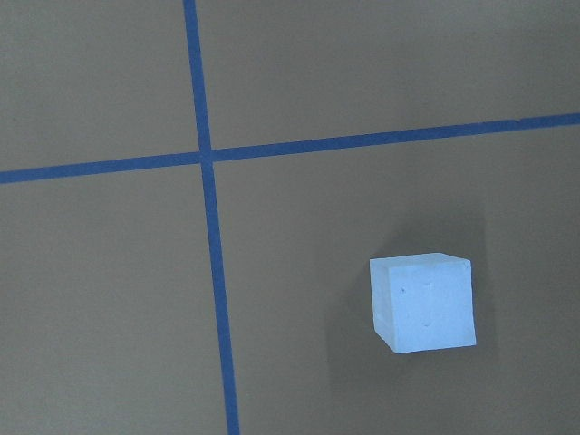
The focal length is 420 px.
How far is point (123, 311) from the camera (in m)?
0.35
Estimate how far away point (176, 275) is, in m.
0.35
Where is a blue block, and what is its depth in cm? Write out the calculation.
Pixel: (421, 292)
Endpoints: (372, 306), (471, 299)
Size in the image = sqrt((471 - 372)^2 + (306 - 299)^2) = 99 px
Physical size ≈ 7.6 cm
Distance from the camera = focal length * physical size / size in the image = 420 * 7.6 / 99 = 32.2 cm
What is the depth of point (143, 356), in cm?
35.0
